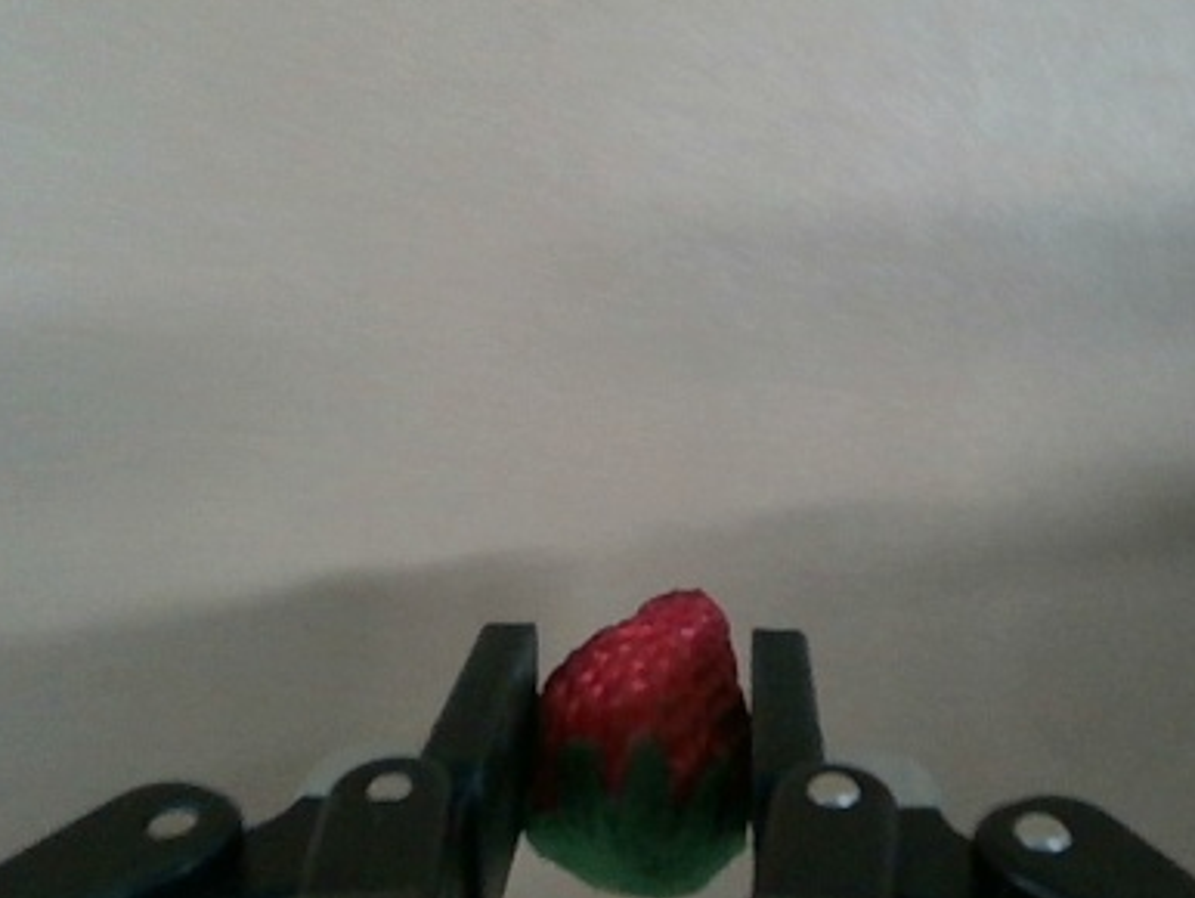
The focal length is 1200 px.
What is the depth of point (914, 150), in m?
0.24
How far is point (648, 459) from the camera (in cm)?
22.6
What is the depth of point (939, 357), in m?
0.24
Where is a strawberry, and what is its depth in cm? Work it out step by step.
Pixel: (636, 741)
Edges: (627, 893), (664, 594)
Size in pixels = √((664 - 627)² + (893 - 594)²) = 301 px
True size ≈ 3.4 cm
Depth = focal length · true size / size in pixels = 1200 · 3.4 / 301 = 13.6 cm
